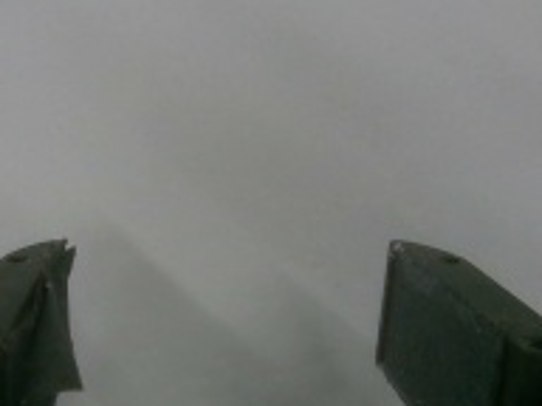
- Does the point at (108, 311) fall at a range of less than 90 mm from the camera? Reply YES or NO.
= NO.
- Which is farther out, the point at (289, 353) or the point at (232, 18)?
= point at (232, 18)
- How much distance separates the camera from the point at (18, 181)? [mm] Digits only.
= 124
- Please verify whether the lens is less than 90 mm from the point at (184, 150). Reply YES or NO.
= NO.
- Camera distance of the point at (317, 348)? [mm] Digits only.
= 126
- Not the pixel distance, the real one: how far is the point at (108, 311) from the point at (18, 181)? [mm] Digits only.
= 34
